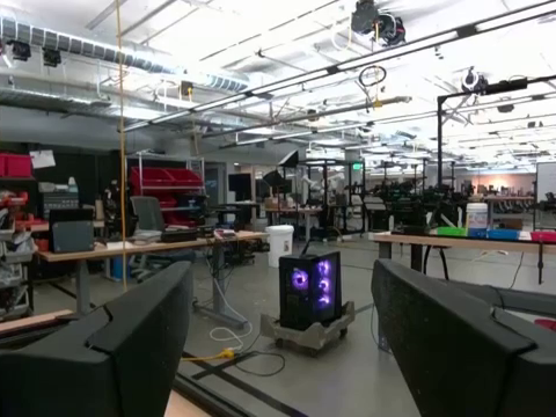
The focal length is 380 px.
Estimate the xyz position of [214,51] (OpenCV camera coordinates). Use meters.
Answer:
(-0.638, -1.575, 3.717)

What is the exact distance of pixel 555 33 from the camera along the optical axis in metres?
3.46

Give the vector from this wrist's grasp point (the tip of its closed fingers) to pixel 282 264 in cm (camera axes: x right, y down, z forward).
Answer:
(1.9, 33.7, 228.2)

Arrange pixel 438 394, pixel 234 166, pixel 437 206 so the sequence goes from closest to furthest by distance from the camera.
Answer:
pixel 438 394, pixel 437 206, pixel 234 166

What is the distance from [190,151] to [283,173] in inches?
47.50

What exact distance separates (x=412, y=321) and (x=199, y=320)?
2.84 metres

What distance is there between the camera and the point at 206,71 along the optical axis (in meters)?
3.83

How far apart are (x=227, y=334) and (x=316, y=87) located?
10.208ft

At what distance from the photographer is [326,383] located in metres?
1.89

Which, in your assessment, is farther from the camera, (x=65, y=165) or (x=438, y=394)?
(x=65, y=165)

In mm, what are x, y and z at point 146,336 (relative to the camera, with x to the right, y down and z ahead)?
(-25, 24, 68)

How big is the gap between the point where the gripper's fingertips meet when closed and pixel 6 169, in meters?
2.27

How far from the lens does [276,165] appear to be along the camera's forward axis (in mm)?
4792

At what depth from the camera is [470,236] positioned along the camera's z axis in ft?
5.46

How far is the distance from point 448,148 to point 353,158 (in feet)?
3.44

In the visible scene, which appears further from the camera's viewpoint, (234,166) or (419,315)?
(234,166)

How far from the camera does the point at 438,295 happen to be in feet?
0.27

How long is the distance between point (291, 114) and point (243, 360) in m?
3.31

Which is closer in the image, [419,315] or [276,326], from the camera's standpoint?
[419,315]

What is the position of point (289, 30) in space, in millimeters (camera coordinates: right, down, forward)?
(92, -1596, 3384)

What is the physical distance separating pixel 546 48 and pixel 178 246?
3772mm

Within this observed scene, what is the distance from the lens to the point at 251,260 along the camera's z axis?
4.72 m

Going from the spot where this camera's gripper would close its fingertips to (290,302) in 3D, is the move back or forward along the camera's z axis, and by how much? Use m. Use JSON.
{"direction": "forward", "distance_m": 2.245}

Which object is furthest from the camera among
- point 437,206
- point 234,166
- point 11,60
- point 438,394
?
point 234,166

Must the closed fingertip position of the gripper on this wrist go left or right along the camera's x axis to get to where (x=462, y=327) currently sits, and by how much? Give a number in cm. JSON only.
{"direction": "right", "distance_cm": 3.3}

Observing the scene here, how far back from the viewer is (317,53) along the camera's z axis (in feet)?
12.32

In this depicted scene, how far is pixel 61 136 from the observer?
13.252ft
